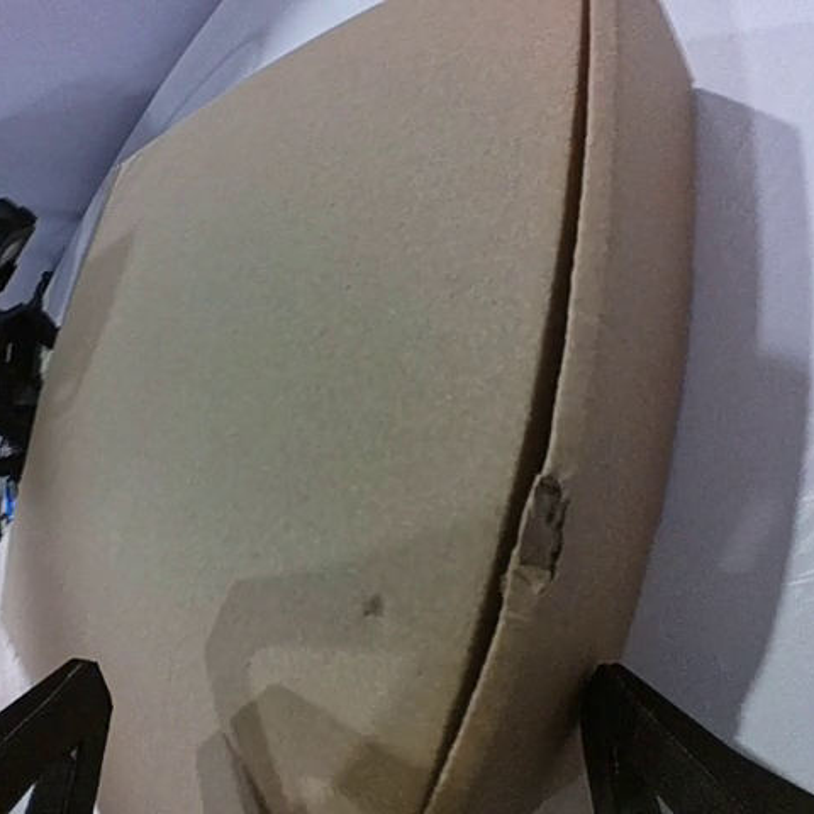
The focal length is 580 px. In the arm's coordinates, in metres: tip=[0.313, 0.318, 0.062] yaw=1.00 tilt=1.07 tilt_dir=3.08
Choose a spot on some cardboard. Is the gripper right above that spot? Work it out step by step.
Cardboard: pixel (340, 499)
Going straight down, the gripper lands at: (348, 702)
Offset right in the picture ≈ 0.008 m
Offset up in the picture ≈ 0.035 m
Picture right, in the arm's axes = (cos(yaw), sin(yaw)) = (cos(1.00), sin(1.00)) = (0.540, 0.841)
Picture up, in the arm's axes = (-sin(yaw), cos(yaw)) = (-0.841, 0.540)
Move = offset right · picture right + offset up · picture up = 0.008 · (0.540, 0.841) + 0.035 · (-0.841, 0.540) = (-0.025, 0.026) m
New position = tip + move = (0.313, 0.318) + (-0.025, 0.026) = (0.288, 0.344) m
Distance to move = √((-0.025)² + 0.026²) = 0.036 m
Lined up (within 0.02 m)? 0.036 ≥ 0.02, so no
